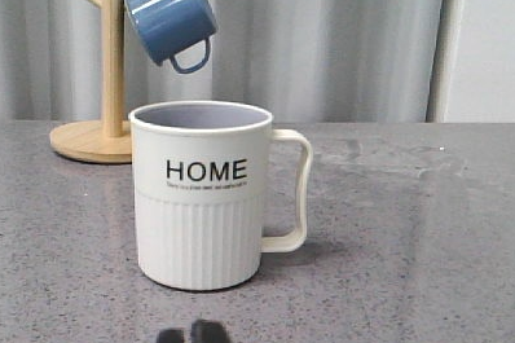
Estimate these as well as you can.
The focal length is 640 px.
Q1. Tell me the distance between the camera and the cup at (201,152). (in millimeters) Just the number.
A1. 331

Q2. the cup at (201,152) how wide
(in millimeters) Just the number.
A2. 104

